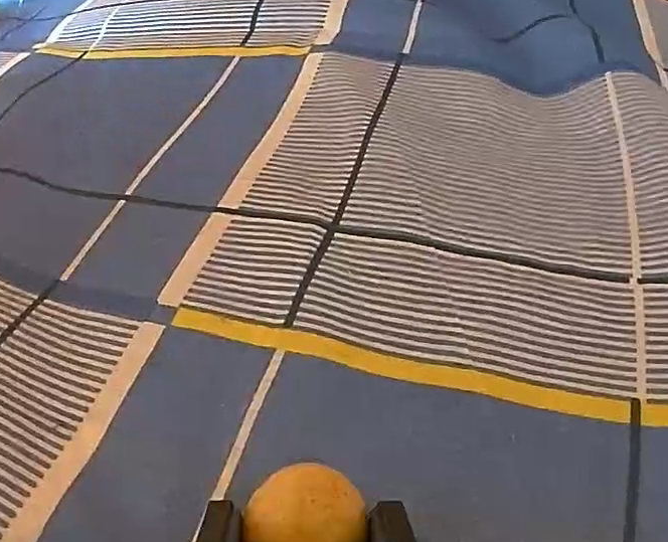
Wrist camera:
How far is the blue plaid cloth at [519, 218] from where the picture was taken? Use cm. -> 19.5 centimetres
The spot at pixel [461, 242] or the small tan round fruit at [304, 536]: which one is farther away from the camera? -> the spot at pixel [461, 242]
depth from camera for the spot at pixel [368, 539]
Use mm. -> 113 millimetres
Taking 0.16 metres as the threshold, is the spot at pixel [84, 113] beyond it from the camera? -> yes
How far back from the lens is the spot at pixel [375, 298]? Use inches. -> 6.8 inches
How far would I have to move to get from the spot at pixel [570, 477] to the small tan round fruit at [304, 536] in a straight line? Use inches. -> 2.6 inches
